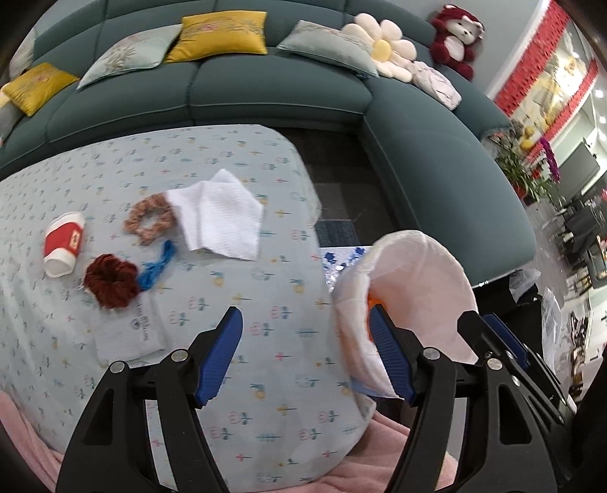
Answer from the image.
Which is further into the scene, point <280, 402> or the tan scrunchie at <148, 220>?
Farther: the tan scrunchie at <148, 220>
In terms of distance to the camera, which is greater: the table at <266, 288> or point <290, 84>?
Point <290, 84> is further.
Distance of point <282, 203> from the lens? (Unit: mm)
Maybe 339 mm.
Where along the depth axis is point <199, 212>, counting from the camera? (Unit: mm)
It's roughly 270 mm from the lens.
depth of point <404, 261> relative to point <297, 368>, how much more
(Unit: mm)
It's 153 mm deeper.
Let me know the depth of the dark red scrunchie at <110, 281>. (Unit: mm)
I'd estimate 207 mm.
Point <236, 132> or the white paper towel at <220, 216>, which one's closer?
That's the white paper towel at <220, 216>.
